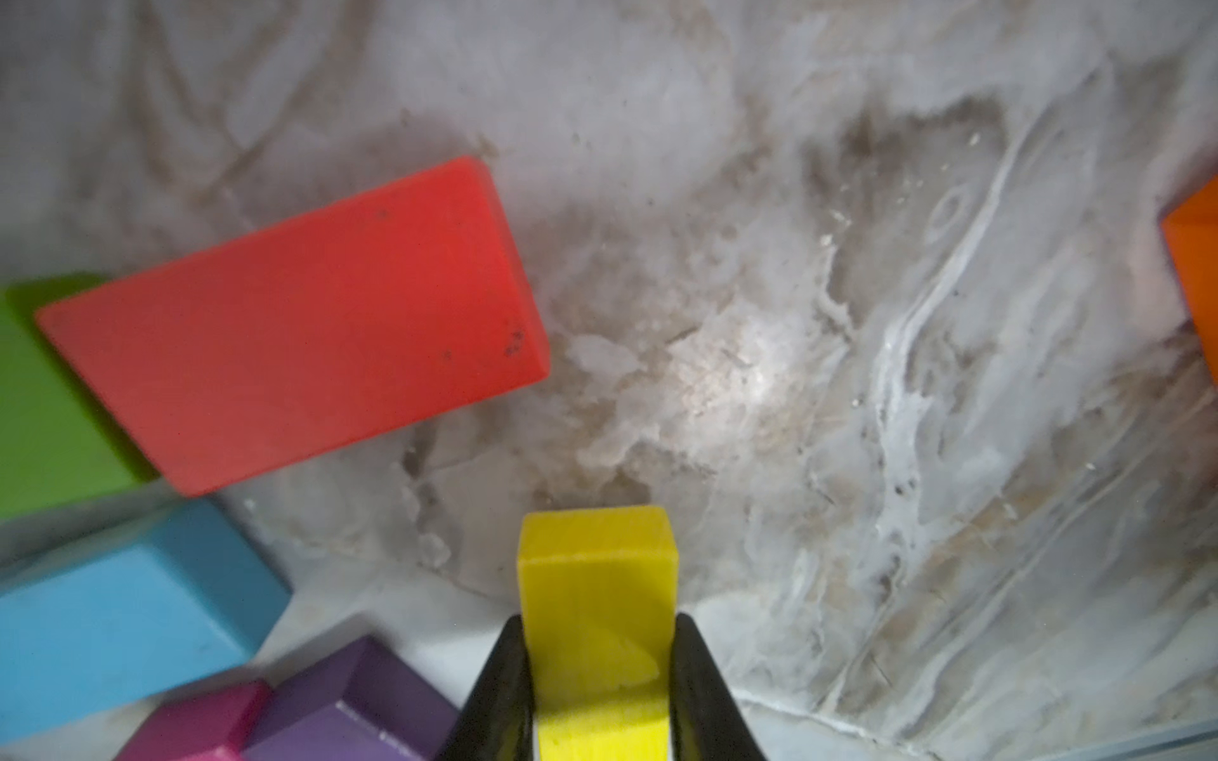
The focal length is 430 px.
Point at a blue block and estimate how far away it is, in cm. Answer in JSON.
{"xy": [150, 606], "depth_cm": 7.3}
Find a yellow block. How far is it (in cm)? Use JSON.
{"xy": [598, 559], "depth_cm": 7.7}
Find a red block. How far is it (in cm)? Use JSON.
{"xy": [357, 318], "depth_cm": 5.9}
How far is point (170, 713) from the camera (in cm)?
9.7
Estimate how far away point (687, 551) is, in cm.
9.8
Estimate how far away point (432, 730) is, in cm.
10.2
